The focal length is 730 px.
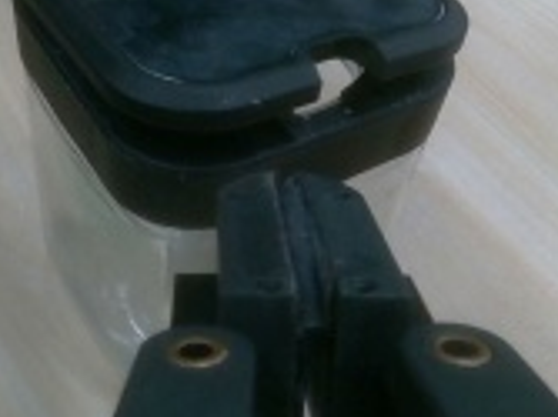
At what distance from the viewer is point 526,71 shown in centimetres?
29.2

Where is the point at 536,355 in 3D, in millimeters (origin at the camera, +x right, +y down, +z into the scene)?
(69, 40, 204)

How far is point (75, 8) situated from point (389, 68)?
57mm

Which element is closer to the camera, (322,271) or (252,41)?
(322,271)

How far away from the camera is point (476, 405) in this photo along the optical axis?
0.207ft

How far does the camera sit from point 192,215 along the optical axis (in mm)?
118

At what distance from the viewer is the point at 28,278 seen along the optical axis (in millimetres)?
191

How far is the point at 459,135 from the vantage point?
0.852 feet

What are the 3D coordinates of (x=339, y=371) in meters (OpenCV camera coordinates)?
(0.006, 0.017, 0.077)

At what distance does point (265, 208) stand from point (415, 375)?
0.03 m

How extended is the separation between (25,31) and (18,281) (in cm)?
7.9

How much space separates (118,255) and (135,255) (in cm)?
1.3

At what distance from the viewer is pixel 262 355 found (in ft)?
0.25

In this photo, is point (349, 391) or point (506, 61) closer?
point (349, 391)

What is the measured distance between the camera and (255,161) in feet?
0.38

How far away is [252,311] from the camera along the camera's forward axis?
7.6 centimetres

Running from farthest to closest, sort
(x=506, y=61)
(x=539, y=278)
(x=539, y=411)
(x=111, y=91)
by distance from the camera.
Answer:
(x=506, y=61)
(x=539, y=278)
(x=111, y=91)
(x=539, y=411)

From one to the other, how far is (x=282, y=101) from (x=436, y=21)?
0.04 m

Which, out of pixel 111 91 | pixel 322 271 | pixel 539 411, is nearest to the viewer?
pixel 539 411

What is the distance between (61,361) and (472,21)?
22.3 centimetres

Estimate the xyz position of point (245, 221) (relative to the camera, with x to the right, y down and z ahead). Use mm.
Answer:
(-4, 2, 89)

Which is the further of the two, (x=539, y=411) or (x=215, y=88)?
(x=215, y=88)

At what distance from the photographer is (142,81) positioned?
11.4 cm
